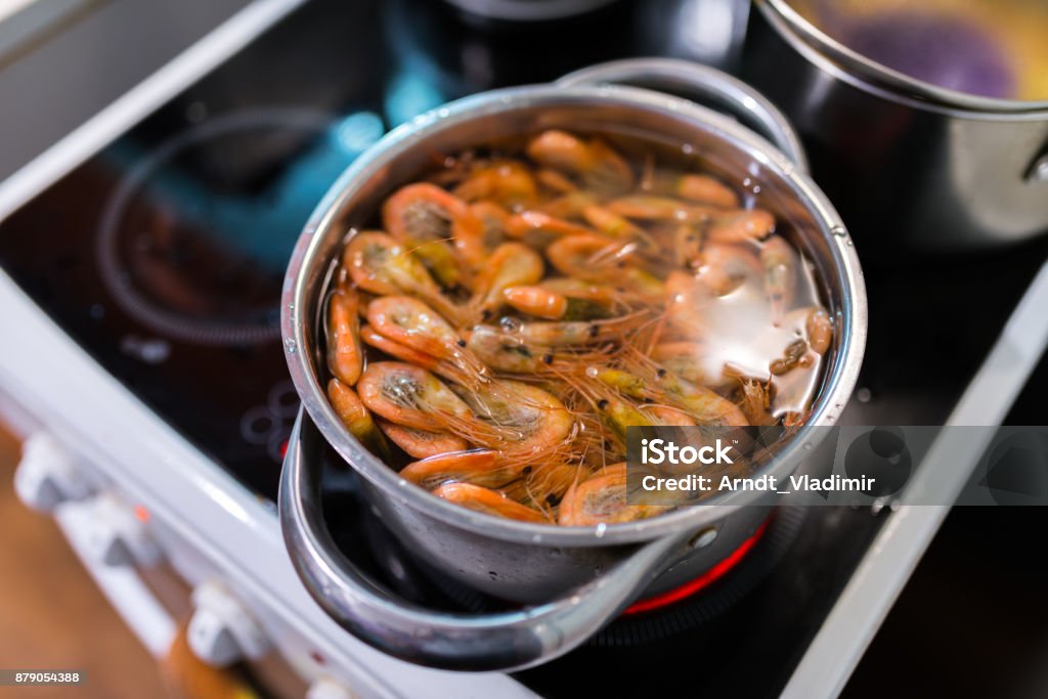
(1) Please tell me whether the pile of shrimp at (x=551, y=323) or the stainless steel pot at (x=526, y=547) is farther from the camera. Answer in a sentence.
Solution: Comparing the stainless steel pot at (x=526, y=547) and the pile of shrimp at (x=551, y=323), the more distant object is the pile of shrimp.
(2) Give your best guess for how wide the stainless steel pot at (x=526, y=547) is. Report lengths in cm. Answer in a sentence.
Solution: Measured across, the stainless steel pot at (x=526, y=547) comes to 23.0 cm.
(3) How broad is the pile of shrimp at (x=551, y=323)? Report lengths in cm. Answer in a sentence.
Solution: From the image, the width of the pile of shrimp at (x=551, y=323) is estimated at 18.6 cm.
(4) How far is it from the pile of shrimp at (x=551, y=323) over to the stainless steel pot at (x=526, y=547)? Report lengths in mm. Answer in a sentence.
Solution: The stainless steel pot at (x=526, y=547) lies at a distance from the pile of shrimp at (x=551, y=323) of about 110 mm.
